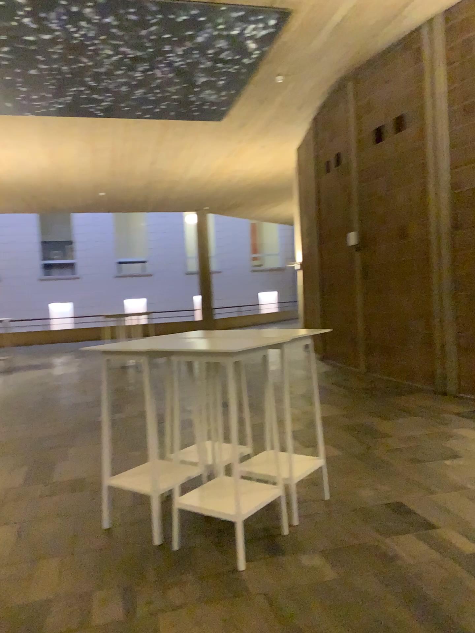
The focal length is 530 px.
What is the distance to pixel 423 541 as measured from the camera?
9.68 ft

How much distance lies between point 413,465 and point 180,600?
2.36 metres

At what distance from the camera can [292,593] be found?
8.31 ft

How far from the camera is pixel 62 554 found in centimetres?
306

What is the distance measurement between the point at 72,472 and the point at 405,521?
8.78 ft

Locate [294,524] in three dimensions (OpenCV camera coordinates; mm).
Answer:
(359, 1328, 3252)

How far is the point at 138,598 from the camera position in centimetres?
256

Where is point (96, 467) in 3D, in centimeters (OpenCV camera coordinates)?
(-119, 134, 446)

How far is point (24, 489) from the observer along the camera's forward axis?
162 inches

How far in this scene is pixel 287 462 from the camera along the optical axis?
346cm

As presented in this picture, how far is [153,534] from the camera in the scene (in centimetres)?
318

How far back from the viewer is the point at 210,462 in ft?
12.0

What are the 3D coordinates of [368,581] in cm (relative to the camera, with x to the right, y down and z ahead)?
(65, 134, 259)

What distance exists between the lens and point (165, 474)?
3.39m
